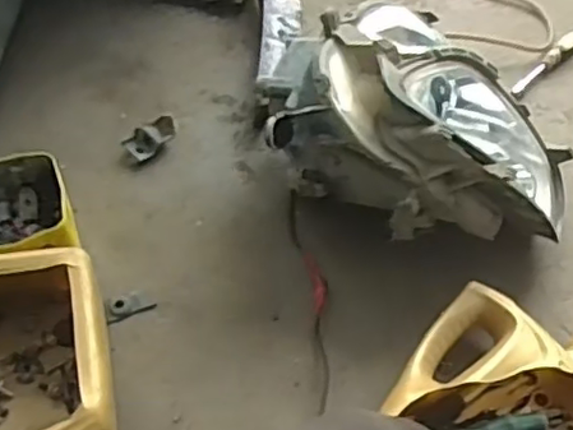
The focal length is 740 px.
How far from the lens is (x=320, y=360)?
32.78 inches

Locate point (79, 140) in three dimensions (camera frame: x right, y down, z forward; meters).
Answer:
(-0.264, -0.090, 0.975)

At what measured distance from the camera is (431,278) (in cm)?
89.1

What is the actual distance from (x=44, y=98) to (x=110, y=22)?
0.18 meters

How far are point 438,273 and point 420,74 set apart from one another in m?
0.23

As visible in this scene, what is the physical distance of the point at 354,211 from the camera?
96.1cm

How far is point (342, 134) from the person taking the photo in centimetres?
79.8

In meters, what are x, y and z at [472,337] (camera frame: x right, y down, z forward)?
(0.210, 0.139, 0.821)

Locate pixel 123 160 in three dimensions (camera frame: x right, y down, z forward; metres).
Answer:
(-0.208, -0.066, 0.970)

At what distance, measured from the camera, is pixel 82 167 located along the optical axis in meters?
0.95

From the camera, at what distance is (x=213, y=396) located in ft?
2.65

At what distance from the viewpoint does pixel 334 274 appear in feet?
2.91

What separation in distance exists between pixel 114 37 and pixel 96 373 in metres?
0.56

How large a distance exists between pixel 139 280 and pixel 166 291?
2.04 inches

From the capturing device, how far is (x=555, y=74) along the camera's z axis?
1.13 metres

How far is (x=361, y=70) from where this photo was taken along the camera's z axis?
2.726ft
